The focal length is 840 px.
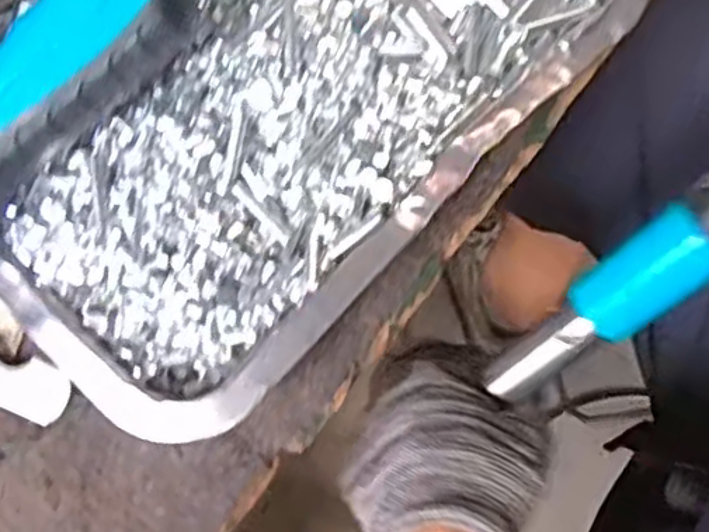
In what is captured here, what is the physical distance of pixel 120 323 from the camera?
0.917 feet

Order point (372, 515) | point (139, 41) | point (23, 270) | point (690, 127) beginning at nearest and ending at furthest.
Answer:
1. point (139, 41)
2. point (23, 270)
3. point (372, 515)
4. point (690, 127)

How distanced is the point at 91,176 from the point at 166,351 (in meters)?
0.065

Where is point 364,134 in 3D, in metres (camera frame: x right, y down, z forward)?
(0.003, -0.046, 0.290)

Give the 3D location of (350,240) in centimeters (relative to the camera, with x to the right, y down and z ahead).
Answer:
(-0.2, -0.9, 28.7)

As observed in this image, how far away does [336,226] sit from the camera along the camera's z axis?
0.955ft

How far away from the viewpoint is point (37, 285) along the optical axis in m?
0.282

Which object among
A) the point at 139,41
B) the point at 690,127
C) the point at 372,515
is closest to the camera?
the point at 139,41

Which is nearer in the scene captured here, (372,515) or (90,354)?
(90,354)

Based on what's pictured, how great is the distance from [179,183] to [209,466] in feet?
0.322

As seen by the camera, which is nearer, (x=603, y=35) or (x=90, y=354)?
(x=90, y=354)

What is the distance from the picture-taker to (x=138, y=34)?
0.830ft

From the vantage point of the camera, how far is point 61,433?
0.288 m

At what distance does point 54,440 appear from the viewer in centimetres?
28.7

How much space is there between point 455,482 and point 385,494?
32 mm

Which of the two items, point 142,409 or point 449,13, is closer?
point 142,409

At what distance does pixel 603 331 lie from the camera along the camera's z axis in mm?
350

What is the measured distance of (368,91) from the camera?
292 mm

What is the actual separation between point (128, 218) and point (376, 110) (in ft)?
0.306

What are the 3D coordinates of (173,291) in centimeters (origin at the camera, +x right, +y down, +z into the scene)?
(-6.1, 0.8, 28.0)

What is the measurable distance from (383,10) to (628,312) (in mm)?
154

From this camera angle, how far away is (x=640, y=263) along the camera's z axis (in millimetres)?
334

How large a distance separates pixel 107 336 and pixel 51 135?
0.069 meters
